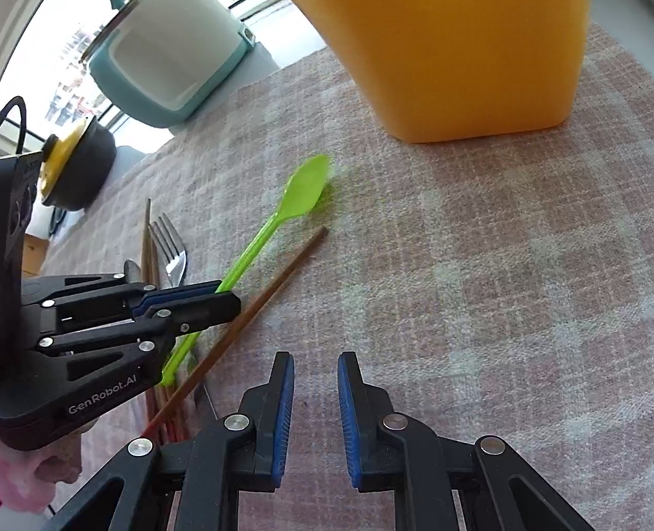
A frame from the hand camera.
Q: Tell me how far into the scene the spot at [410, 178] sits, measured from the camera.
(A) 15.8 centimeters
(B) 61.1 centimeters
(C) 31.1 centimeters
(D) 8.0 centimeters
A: A
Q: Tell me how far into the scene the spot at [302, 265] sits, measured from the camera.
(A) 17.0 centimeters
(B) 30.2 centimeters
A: A
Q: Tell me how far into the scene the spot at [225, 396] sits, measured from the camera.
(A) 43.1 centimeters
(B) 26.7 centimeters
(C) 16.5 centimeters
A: C
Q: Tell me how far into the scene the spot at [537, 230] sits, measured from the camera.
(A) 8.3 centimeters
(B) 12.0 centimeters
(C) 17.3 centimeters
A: B
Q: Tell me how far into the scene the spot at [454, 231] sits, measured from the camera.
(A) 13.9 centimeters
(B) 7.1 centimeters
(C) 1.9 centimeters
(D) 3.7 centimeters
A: A
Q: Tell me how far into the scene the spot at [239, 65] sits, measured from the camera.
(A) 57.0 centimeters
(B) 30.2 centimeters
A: B
